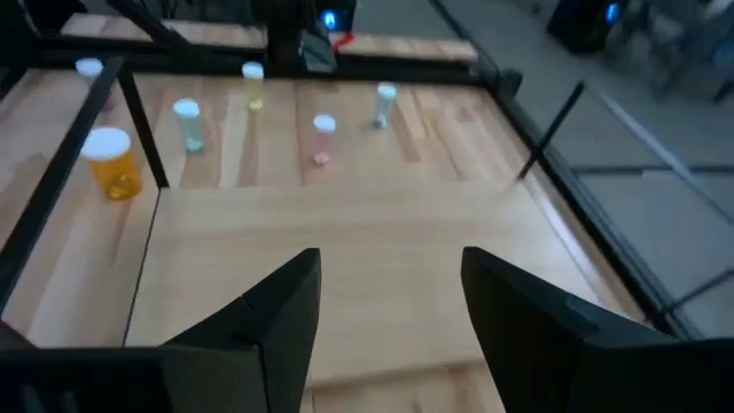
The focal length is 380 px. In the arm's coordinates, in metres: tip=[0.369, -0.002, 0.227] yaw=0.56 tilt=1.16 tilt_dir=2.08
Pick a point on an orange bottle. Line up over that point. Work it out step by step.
Orange bottle: at (110, 162)
Where the gripper would land: below the picture
Error right in the picture ≈ -0.242 m
Error up in the picture ≈ 0.225 m
Picture right, in the arm's axes = (cos(yaw), sin(yaw)) = (cos(0.56), sin(0.56)) = (0.847, 0.531)
Picture up, in the arm's axes = (-sin(yaw), cos(yaw)) = (-0.531, 0.847)
Move = error right × picture right + error up × picture up = -0.242 × (0.847, 0.531) + 0.225 × (-0.531, 0.847) = (-0.324, 0.062) m
Target = tip + move = (0.369, -0.002) + (-0.324, 0.062) = (0.045, 0.060) m
Length of the move = √((-0.324)² + 0.062²) = 0.330 m
Lined up already (within 0.02 m)? 0.330 ≥ 0.02, so no
